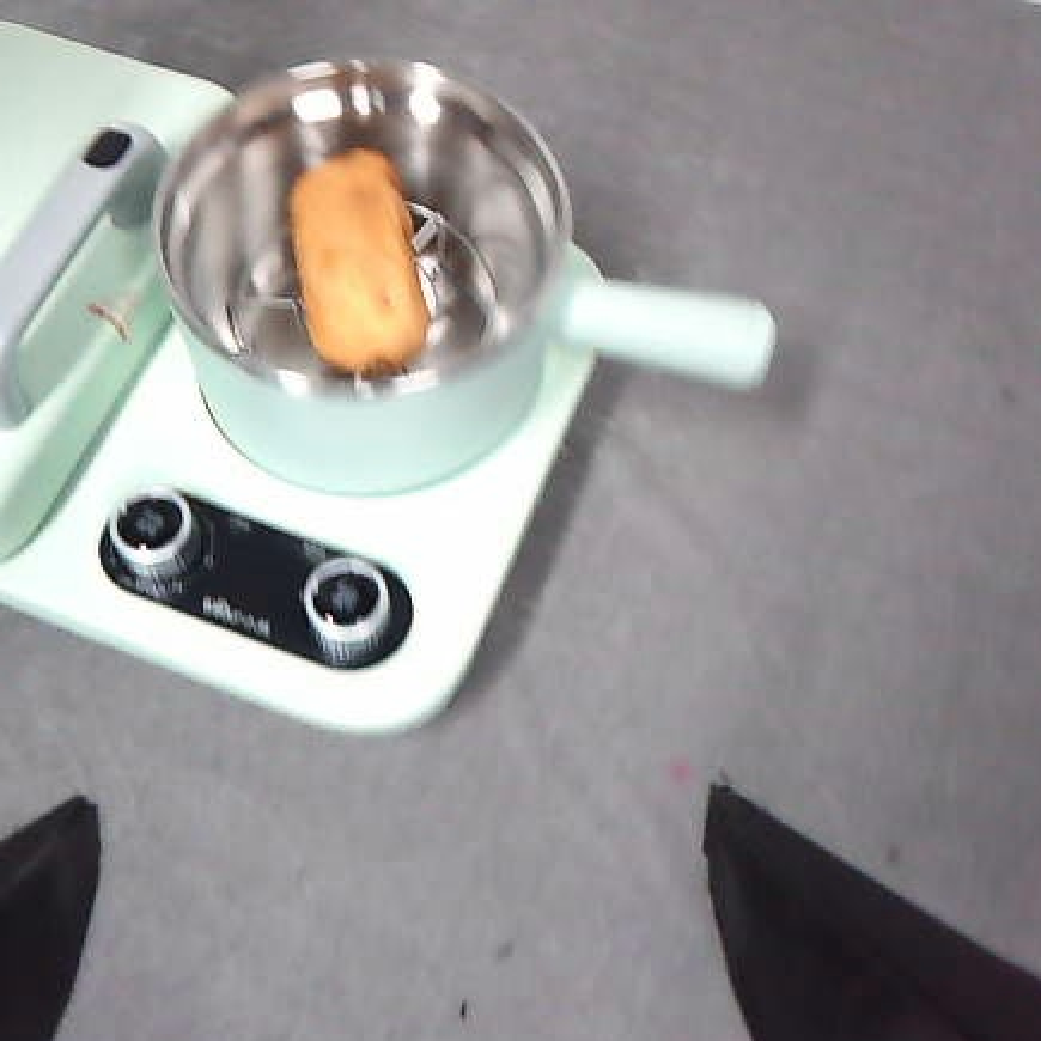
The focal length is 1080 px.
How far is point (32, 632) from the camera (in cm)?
49.3
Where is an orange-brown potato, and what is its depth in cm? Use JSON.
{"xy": [364, 305], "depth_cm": 40.4}
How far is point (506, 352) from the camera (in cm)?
39.0
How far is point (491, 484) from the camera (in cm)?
45.9
